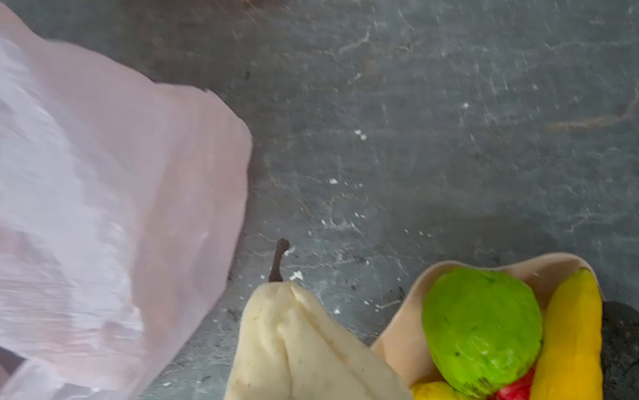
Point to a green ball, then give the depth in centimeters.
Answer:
[480, 332], 19.2 centimeters

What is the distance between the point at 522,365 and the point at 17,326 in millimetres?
246

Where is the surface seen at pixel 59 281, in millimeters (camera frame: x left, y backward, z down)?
(108, -148, 32)

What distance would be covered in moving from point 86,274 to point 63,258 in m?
0.010

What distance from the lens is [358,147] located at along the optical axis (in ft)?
1.131

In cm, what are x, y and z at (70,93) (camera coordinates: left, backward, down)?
(9.2, -13.8, -3.6)

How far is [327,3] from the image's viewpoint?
40.1 cm

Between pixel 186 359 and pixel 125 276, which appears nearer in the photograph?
pixel 125 276

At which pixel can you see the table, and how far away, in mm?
(554, 138), 337 mm

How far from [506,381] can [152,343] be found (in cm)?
19.3

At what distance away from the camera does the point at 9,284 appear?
142 mm

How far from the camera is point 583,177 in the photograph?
12.74 inches

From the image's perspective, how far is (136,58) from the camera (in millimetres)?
390

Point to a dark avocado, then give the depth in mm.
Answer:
[636,380], 193 mm

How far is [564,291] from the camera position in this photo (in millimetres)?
215

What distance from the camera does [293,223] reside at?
1.063 ft

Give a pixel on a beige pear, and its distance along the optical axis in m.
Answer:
(318, 380), 0.084 m

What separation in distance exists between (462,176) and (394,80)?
0.116 metres

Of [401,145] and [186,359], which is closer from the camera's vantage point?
[186,359]

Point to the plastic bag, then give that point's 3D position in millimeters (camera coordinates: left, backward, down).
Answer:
(14, 190), at (116, -139, -2)

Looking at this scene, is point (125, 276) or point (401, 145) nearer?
point (125, 276)

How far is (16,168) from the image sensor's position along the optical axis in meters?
0.136
